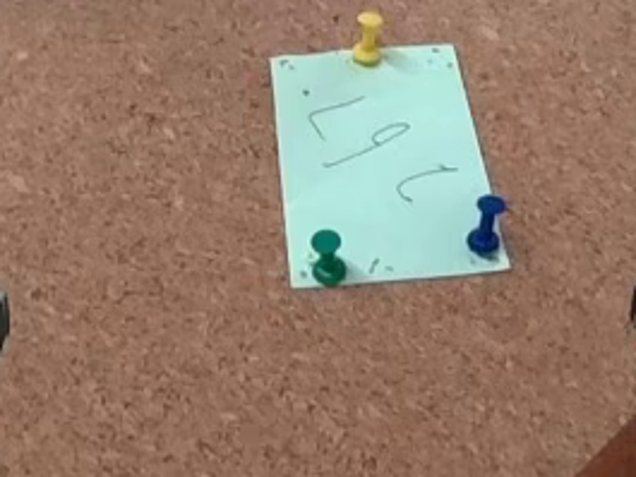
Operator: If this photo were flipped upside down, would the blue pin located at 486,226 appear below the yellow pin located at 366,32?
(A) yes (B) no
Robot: (B) no
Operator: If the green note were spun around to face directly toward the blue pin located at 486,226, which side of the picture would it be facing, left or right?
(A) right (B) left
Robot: (A) right
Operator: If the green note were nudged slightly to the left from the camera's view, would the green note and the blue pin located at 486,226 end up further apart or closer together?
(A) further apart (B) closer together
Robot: (A) further apart
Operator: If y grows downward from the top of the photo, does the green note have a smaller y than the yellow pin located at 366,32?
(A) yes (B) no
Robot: (B) no
